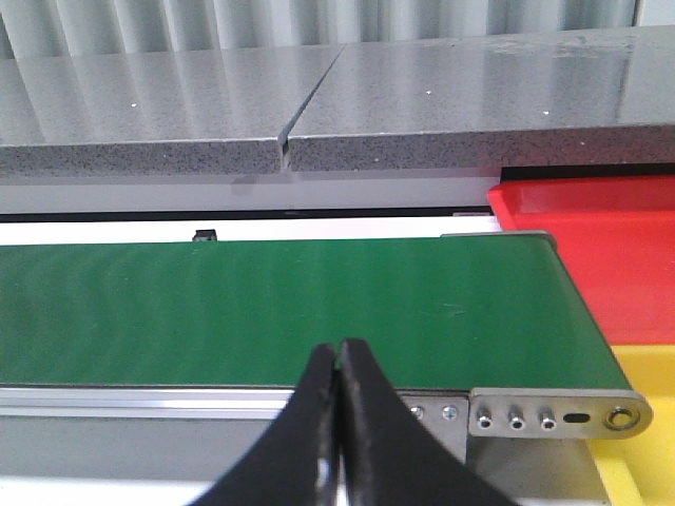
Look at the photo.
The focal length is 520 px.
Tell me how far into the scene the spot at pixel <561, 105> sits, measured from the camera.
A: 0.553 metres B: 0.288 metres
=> A
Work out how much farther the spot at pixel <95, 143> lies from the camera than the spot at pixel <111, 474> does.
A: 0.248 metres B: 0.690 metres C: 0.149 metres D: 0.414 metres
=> A
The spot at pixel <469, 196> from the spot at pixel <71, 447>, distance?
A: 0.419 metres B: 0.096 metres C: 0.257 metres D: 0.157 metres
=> A
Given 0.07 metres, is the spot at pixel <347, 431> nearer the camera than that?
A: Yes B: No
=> B
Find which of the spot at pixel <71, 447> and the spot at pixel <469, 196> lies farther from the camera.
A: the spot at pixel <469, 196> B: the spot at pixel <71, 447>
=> A
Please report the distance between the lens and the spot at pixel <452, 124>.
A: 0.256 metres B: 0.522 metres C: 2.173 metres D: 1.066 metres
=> B
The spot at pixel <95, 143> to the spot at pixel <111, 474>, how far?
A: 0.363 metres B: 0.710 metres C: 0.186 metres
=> A
